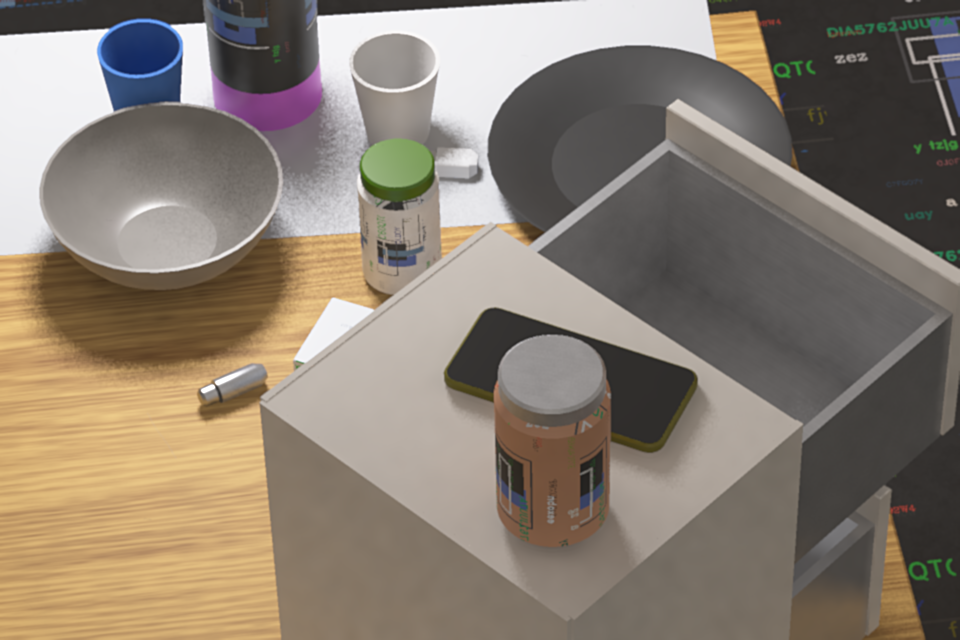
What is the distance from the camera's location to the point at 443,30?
2998 millimetres

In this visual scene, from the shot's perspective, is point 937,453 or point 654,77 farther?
point 937,453

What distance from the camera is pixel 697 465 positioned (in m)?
2.250

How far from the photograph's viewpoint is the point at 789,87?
152.32 inches

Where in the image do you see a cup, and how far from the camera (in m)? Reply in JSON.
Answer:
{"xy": [141, 63], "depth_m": 2.906}

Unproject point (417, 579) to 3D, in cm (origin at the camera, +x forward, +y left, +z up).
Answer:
(227.3, 3.9, -16.1)

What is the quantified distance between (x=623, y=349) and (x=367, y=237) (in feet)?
1.598

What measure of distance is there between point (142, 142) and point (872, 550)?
2.341 ft

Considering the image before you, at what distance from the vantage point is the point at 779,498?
7.546 ft

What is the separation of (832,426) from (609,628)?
0.223 meters

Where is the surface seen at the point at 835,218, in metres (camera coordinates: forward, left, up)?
(2.417, -0.234, 0.067)

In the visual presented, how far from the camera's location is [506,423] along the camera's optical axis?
213.9 centimetres

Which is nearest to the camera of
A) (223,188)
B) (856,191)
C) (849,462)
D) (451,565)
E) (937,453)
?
(451,565)

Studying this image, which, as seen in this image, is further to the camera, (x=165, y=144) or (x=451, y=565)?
(x=165, y=144)

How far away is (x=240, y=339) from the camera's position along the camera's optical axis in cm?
276.2

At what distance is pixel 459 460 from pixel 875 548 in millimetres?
363

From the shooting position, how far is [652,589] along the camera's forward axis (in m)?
2.227

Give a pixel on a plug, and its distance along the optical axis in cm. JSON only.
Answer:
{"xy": [455, 162], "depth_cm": 286.8}

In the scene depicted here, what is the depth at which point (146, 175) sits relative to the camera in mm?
2863
